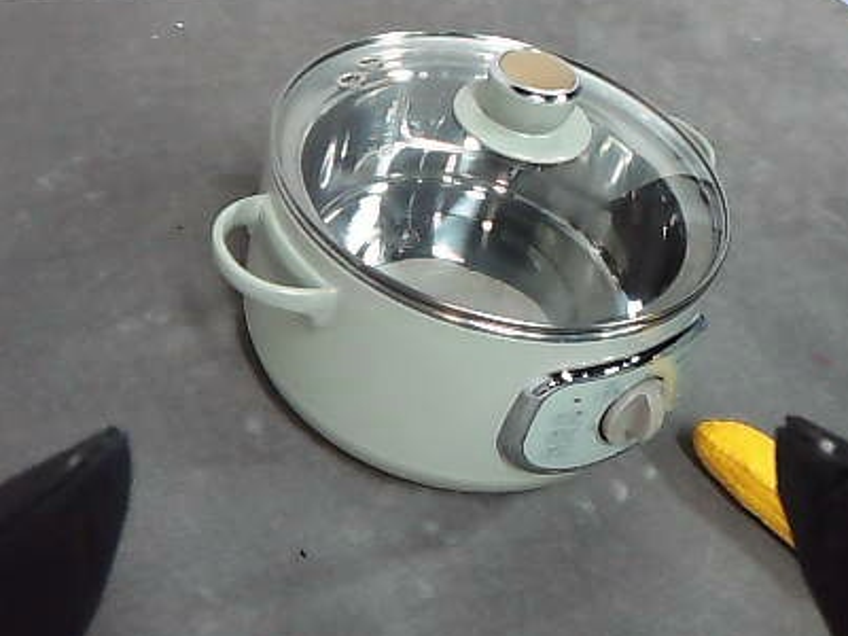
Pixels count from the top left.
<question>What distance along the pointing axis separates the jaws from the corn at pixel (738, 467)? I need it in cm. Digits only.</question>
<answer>33.9</answer>
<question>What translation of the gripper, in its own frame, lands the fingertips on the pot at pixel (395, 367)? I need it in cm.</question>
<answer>left by 2.6 / down by 12.4 / forward by 27.1</answer>
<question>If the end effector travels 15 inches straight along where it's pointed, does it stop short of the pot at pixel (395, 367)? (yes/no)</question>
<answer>No.</answer>
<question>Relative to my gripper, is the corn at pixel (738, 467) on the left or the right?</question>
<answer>right</answer>
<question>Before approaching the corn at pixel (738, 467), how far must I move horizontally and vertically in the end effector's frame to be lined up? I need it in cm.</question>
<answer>right by 15.5 / down by 21.9</answer>
